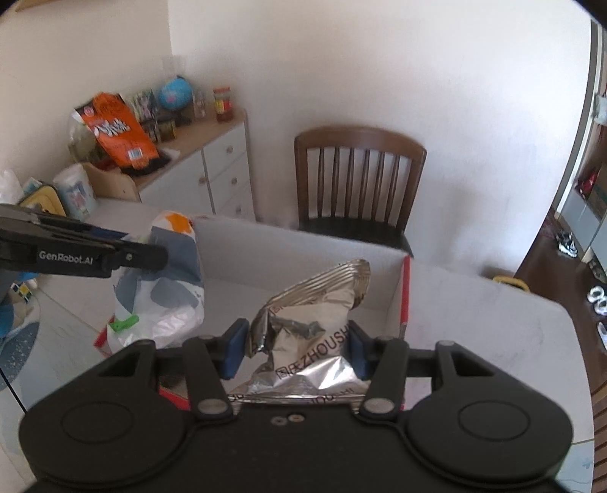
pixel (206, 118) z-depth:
101.3 cm
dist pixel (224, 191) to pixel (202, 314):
87.2 cm
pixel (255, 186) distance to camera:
122.7 cm
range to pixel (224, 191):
99.9 cm
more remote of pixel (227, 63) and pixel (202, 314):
pixel (227, 63)
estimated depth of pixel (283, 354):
12.0 cm
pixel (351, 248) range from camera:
31.0 cm
